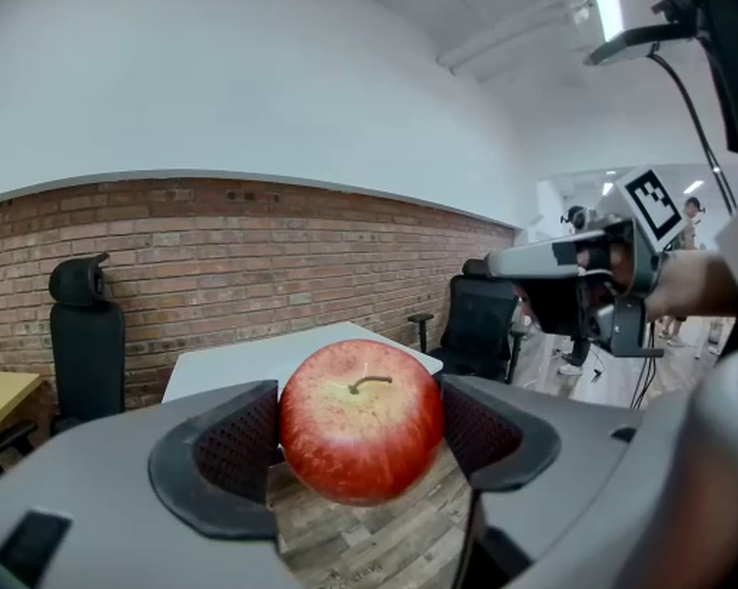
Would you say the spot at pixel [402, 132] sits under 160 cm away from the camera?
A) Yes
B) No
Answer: A) Yes
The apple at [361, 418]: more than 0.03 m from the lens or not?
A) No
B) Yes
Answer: B) Yes
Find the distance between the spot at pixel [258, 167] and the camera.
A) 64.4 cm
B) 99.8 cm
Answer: A) 64.4 cm
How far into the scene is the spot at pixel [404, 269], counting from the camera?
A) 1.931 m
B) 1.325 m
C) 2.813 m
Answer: B) 1.325 m
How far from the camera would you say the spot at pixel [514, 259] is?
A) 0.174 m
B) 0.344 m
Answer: A) 0.174 m
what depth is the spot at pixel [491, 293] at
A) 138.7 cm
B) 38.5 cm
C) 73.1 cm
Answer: A) 138.7 cm
